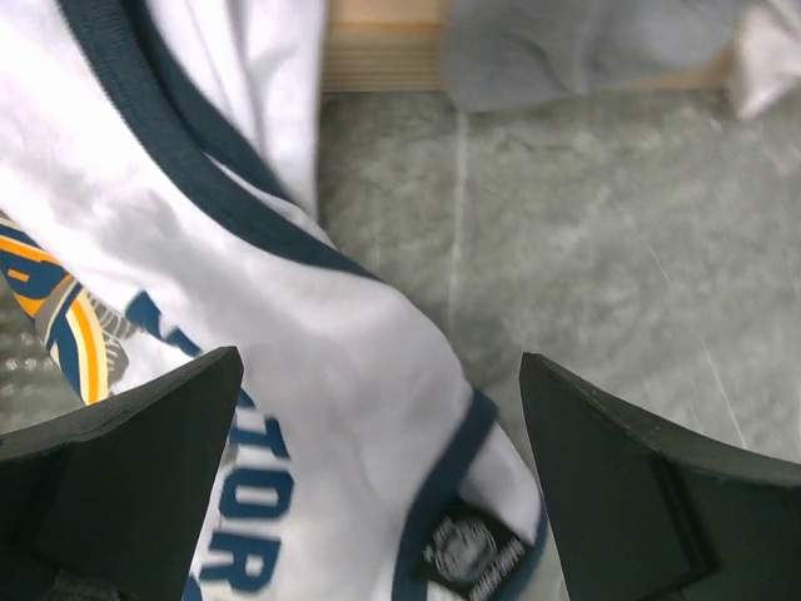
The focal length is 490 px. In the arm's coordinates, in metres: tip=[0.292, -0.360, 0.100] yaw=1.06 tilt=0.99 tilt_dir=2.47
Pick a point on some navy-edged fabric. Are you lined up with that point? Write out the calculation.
Navy-edged fabric: pixel (102, 25)
Going straight down, the gripper lands at: (355, 357)
Gap right in the picture ≈ -0.085 m
Gap up in the picture ≈ 0.098 m
Picture right, in the arm's axes = (cos(yaw), sin(yaw)) = (cos(1.06), sin(1.06)) = (0.489, 0.872)
Picture up, in the arm's axes = (-sin(yaw), cos(yaw)) = (-0.872, 0.489)
Move = gap right * picture right + gap up * picture up = -0.085 * (0.489, 0.872) + 0.098 * (-0.872, 0.489) = (-0.127, -0.026) m
Target = tip + move = (0.292, -0.360) + (-0.127, -0.026) = (0.165, -0.386) m
Distance to move = sqrt((-0.127)^2 + (-0.026)^2) = 0.130 m
Lined up (within 0.02 m)? 0.130 >= 0.02, so no
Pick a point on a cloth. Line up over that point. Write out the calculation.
Cloth: pixel (513, 53)
Going straight down, the gripper lands at: (355, 357)
Gap right in the picture ≈ 0.053 m
Gap up in the picture ≈ 0.118 m
Picture right, in the arm's axes = (cos(yaw), sin(yaw)) = (cos(1.06), sin(1.06)) = (0.489, 0.872)
Picture up, in the arm's axes = (-sin(yaw), cos(yaw)) = (-0.872, 0.489)
Move = gap right * picture right + gap up * picture up = 0.053 * (0.489, 0.872) + 0.118 * (-0.872, 0.489) = (-0.077, 0.104) m
Target = tip + move = (0.292, -0.360) + (-0.077, 0.104) = (0.215, -0.256) m
Distance to move = sqrt((-0.077)^2 + 0.104^2) = 0.129 m
Lined up already (within 0.02 m)? 0.129 >= 0.02, so no
